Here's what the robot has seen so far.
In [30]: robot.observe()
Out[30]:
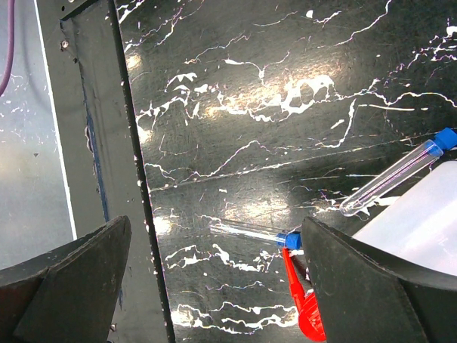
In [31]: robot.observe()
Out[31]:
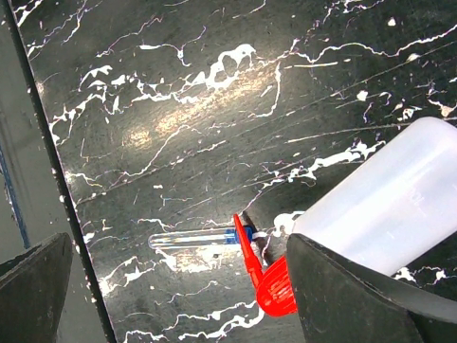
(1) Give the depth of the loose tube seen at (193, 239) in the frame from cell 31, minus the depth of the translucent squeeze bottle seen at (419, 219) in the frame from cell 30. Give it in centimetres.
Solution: 13.2
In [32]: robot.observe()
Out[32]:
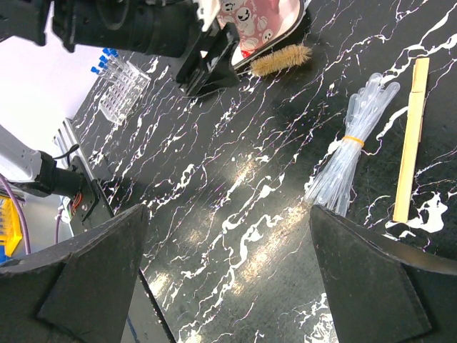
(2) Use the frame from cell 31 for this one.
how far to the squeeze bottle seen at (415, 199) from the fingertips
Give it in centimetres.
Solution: 13.4
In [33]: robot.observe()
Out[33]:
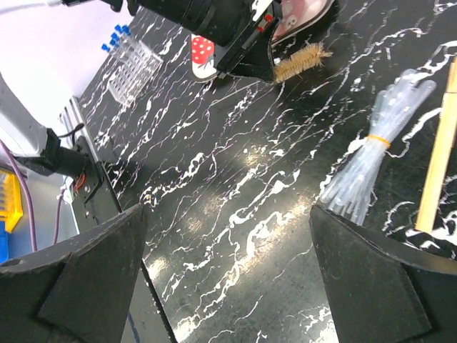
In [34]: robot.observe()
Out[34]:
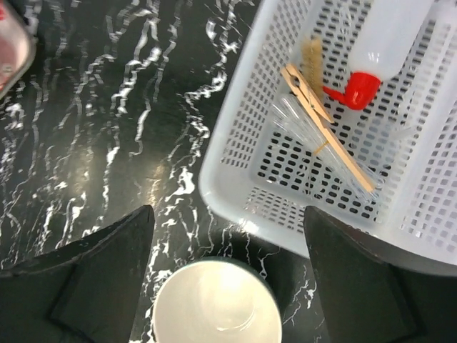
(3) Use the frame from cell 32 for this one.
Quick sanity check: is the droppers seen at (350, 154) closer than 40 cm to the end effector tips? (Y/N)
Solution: Y
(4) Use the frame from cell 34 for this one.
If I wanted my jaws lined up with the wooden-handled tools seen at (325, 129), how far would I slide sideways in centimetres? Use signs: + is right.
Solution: 11.1
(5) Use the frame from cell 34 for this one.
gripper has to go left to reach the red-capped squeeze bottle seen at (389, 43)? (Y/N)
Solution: N
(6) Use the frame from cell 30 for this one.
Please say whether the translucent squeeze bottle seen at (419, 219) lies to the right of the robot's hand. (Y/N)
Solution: Y
